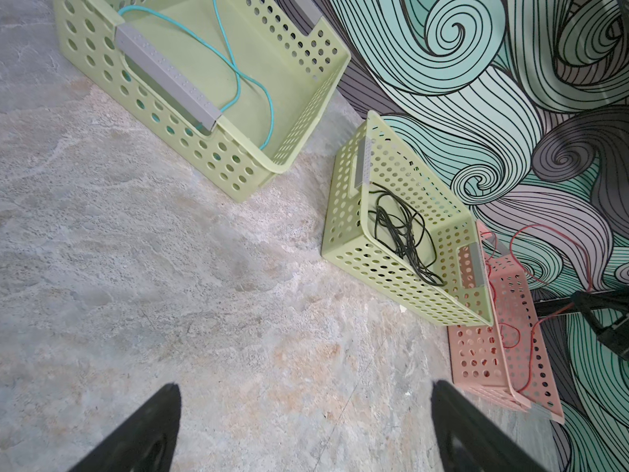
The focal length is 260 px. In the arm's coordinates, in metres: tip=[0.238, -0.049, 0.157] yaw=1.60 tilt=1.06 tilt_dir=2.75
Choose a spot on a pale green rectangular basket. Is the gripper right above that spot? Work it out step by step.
Pale green rectangular basket: at (434, 302)
Spot straight below the gripper: (187, 385)
Error right in the image ≈ 0.299 m
Error up in the image ≈ 0.093 m
Image right, in the arm's axes = (cos(yaw), sin(yaw)) = (cos(1.60), sin(1.60)) = (-0.029, 1.000)
Image up, in the arm's axes = (-sin(yaw), cos(yaw)) = (-1.000, -0.029)
Move = error right · image right + error up · image up = 0.299 · (-0.029, 1.000) + 0.093 · (-1.000, -0.029) = (-0.102, 0.296) m
New position = tip + move = (0.238, -0.049) + (-0.102, 0.296) = (0.136, 0.247) m
Distance to move = √((-0.102)² + 0.296²) = 0.313 m
Lined up (within 0.02 m)? 0.313 ≥ 0.02, so no
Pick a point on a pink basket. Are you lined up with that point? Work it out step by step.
Pink basket: at (489, 369)
Spot straight below the gripper: (187, 385)
Error right in the image ≈ 0.413 m
Error up in the image ≈ 0.014 m
Image right, in the arm's axes = (cos(yaw), sin(yaw)) = (cos(1.60), sin(1.60)) = (-0.029, 1.000)
Image up, in the arm's axes = (-sin(yaw), cos(yaw)) = (-1.000, -0.029)
Move = error right · image right + error up · image up = 0.413 · (-0.029, 1.000) + 0.014 · (-1.000, -0.029) = (-0.026, 0.413) m
New position = tip + move = (0.238, -0.049) + (-0.026, 0.413) = (0.212, 0.364) m
Distance to move = √((-0.026)² + 0.413²) = 0.414 m
Lined up (within 0.02 m)? 0.414 ≥ 0.02, so no
